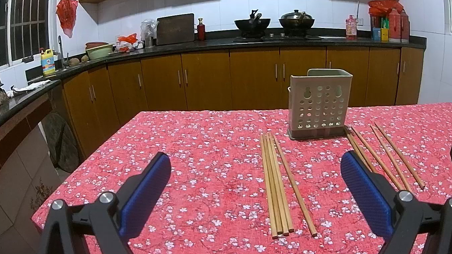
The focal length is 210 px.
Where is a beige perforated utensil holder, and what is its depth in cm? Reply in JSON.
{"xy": [319, 104], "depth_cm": 41.7}
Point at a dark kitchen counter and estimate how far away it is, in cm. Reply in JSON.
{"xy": [291, 41], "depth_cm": 151.1}
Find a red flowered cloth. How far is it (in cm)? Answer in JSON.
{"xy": [207, 163], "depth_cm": 36.6}
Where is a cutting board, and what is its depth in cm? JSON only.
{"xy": [175, 29], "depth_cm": 191.3}
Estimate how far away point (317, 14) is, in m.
1.978
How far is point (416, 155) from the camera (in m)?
0.325
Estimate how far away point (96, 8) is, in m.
1.791
